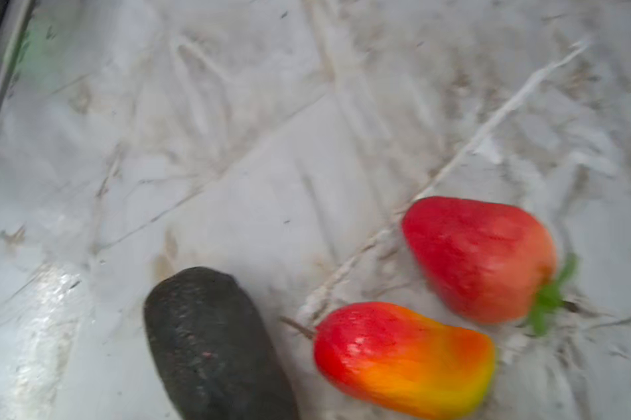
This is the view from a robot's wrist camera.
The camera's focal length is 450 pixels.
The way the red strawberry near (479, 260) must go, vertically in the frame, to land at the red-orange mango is down.
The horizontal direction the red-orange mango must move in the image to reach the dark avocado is left.
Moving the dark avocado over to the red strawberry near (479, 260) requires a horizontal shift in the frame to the right.
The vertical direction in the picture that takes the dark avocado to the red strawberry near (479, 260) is up.
